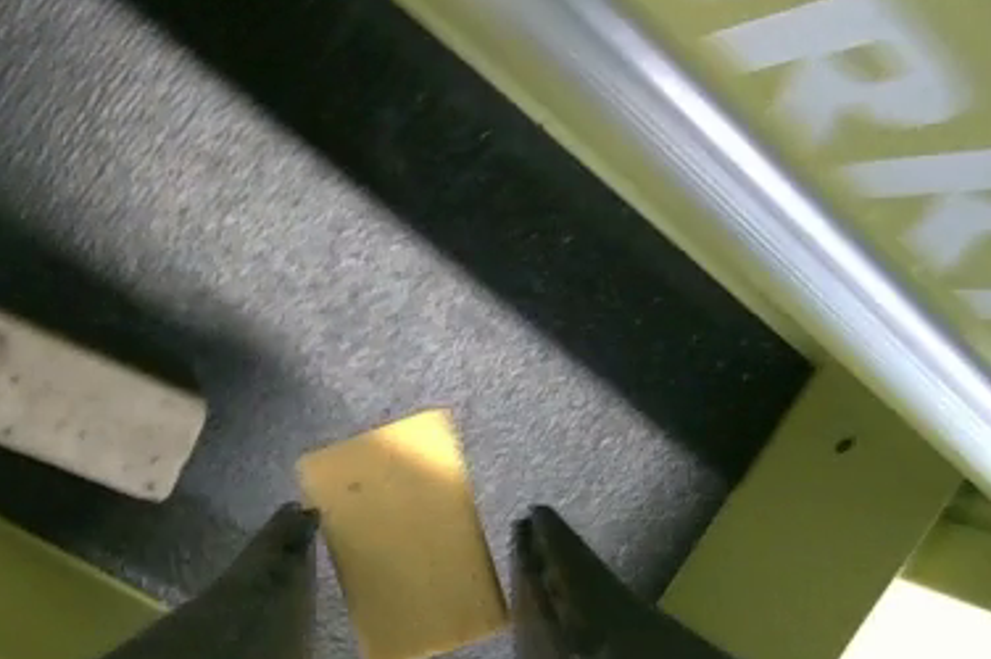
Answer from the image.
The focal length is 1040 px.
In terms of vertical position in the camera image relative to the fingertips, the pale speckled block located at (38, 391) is further up.
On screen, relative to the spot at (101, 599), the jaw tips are higher.
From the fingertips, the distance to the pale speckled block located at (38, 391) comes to 8.4 centimeters.
